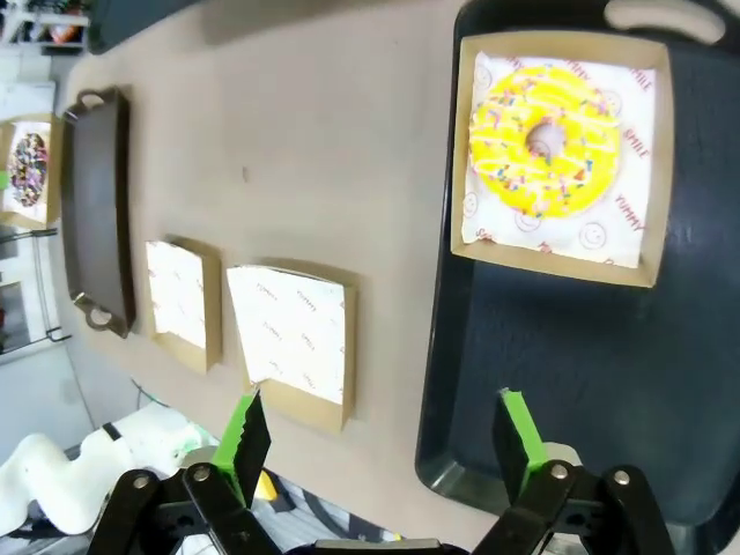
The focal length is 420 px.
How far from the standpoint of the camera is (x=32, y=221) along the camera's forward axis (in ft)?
1.28

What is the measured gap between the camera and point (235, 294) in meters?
0.39

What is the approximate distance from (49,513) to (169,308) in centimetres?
52.6

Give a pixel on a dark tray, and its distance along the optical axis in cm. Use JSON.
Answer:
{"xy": [578, 370], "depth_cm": 27.1}

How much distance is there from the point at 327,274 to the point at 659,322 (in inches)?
10.77

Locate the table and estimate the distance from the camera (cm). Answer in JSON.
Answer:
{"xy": [290, 152], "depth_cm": 36.7}

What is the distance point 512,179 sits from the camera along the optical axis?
0.23 meters

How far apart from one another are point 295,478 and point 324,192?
0.34 metres

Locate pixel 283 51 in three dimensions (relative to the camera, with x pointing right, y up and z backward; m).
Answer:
(-0.082, 0.222, -0.347)

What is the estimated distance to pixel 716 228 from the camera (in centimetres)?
20.2

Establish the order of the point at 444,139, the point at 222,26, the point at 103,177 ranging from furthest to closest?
the point at 103,177, the point at 222,26, the point at 444,139

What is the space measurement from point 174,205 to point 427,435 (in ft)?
1.30

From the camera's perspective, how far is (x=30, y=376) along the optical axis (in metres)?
3.05

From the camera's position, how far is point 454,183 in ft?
0.85

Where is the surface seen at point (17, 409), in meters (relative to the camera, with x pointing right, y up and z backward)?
(-3.464, -1.209, -2.919)

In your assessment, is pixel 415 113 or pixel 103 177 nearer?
pixel 415 113

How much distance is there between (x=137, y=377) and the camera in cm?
64.0

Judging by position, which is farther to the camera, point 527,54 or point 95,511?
point 95,511

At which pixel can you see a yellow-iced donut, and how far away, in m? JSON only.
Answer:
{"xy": [544, 141], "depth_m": 0.221}

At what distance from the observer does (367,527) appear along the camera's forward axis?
0.62 meters
